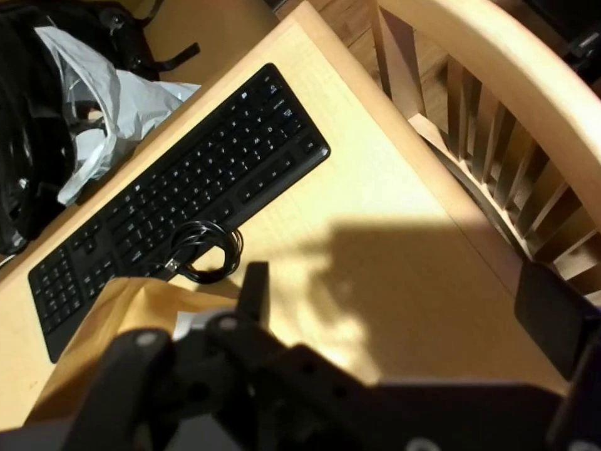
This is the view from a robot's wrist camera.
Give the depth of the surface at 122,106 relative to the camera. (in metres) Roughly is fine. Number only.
0.71

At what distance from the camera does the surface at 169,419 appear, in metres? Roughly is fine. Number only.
0.11

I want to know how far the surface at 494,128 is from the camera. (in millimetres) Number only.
448

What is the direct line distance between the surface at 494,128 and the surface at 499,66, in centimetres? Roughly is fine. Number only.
11

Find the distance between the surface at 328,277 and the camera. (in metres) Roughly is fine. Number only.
0.47

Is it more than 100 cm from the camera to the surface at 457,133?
No

